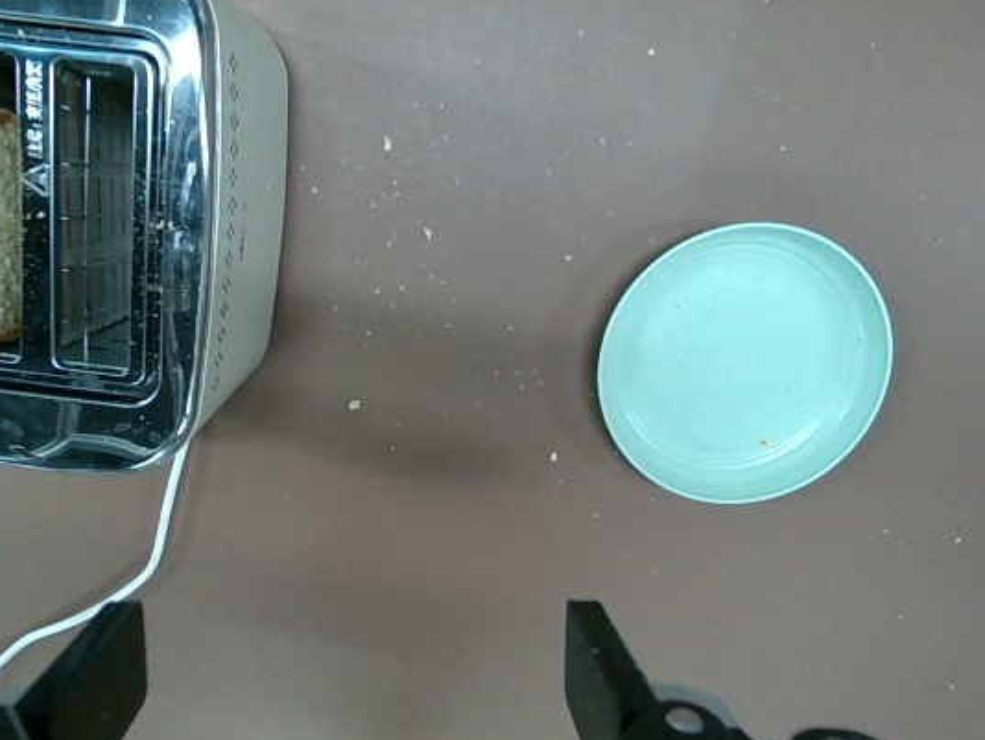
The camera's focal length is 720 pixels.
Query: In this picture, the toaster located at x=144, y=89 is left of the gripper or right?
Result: In this image, the toaster located at x=144, y=89 sits on the gripper's left.
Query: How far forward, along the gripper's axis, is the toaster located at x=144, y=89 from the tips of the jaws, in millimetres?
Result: Only counting the approach direction, the toaster located at x=144, y=89 is forward of the fingertip plane by 150 mm.
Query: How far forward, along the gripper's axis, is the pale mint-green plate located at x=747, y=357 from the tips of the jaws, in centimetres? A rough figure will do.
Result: Along where the gripper points, the separation between its tips and the pale mint-green plate located at x=747, y=357 is 34 cm.
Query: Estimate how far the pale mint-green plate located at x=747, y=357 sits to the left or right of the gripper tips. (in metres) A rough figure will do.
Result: The sideways correction needed to align the end effector with the pale mint-green plate located at x=747, y=357 is 0.25 m to the right.
